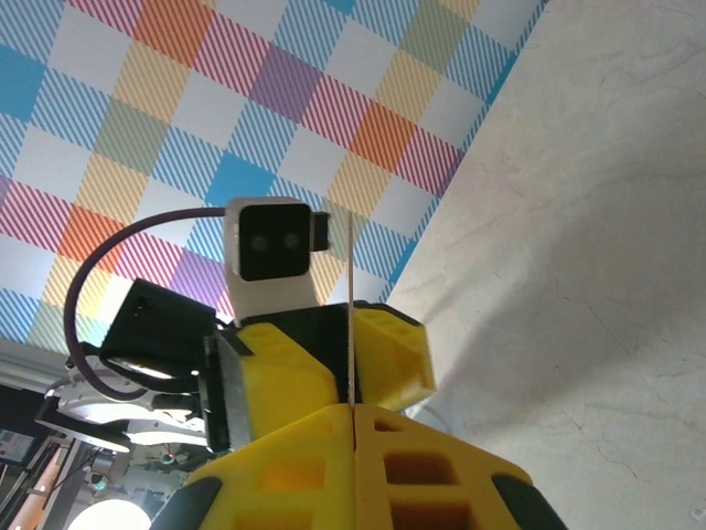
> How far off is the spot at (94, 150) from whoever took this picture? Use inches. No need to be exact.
Around 25 inches.
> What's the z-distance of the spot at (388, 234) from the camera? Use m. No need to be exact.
Around 0.77 meters.
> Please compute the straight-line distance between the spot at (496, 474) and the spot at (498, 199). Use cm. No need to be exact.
Around 53 centimeters.
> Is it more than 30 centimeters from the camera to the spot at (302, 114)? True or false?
True.
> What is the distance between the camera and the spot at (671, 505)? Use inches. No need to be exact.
Around 10 inches.
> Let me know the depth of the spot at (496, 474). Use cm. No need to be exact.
Around 6 centimeters.
